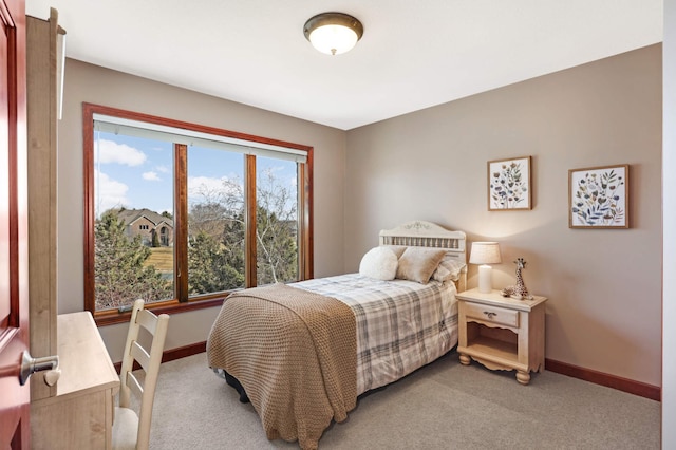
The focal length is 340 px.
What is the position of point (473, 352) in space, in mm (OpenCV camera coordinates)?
(1194, 1119, 3029)

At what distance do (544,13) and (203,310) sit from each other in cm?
366

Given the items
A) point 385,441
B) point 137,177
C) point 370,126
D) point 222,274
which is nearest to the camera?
point 385,441

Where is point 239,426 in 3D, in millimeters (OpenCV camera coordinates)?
(-631, 1286, 2201)

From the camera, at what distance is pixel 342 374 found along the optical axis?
223cm

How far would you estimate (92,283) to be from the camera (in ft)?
9.27

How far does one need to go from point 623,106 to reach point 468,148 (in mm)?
1242

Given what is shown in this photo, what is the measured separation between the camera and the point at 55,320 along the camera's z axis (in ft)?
3.45

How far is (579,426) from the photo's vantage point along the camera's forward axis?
218 centimetres

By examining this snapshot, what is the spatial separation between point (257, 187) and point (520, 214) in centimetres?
275

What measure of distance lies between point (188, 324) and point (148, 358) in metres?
2.07

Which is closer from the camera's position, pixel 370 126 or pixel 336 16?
pixel 336 16

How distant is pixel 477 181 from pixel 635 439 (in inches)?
88.9

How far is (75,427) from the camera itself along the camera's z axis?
1.14m

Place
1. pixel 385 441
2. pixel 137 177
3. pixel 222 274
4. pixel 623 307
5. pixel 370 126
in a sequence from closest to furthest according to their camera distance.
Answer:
pixel 385 441
pixel 623 307
pixel 137 177
pixel 222 274
pixel 370 126

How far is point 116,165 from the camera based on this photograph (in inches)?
119

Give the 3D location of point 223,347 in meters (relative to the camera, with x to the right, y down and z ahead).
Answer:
(-0.85, 0.90, 2.54)

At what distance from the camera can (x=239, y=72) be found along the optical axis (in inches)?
115

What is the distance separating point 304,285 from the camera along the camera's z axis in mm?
3125

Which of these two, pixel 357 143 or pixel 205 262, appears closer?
pixel 205 262

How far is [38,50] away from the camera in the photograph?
1.02 m

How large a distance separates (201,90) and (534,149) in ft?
10.4

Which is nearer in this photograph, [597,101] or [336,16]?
[336,16]
